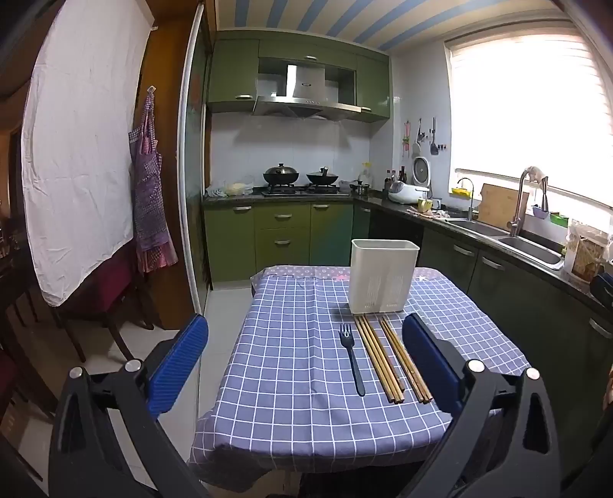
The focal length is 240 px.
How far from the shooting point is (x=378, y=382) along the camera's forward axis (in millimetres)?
319

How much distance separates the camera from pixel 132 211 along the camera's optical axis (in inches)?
40.26

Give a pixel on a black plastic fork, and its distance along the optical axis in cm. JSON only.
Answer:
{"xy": [352, 357], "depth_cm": 37.6}

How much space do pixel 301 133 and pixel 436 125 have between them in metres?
1.321

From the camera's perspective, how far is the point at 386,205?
63.60 inches

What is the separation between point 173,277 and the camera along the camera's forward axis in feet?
4.204

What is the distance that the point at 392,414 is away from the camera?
10.13 inches

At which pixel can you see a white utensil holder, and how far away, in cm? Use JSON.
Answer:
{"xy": [384, 274], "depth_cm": 47.4}

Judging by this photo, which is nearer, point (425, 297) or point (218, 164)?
point (425, 297)

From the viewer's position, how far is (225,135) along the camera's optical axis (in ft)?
6.584

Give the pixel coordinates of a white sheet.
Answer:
(81, 153)

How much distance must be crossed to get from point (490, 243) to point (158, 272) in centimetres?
178.2

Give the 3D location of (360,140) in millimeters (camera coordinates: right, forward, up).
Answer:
(626, 2391, 1241)

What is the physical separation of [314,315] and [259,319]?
0.121m

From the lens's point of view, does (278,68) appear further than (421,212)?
Yes

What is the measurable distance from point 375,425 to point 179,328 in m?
1.531

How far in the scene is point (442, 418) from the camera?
23.0 centimetres

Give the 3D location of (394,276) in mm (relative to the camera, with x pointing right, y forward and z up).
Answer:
(191, 476, -53)

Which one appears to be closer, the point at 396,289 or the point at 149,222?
the point at 396,289

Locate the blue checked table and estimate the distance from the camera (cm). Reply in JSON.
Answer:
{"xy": [290, 383], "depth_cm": 32.2}

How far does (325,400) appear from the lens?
29.0 centimetres
